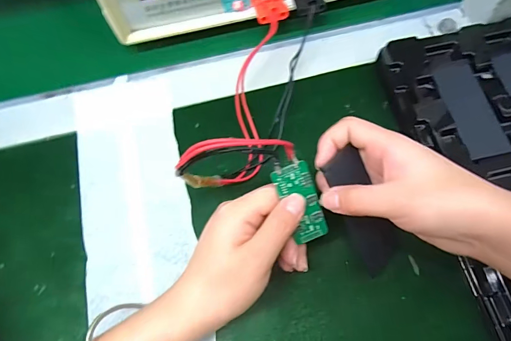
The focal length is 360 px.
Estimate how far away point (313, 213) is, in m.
0.242
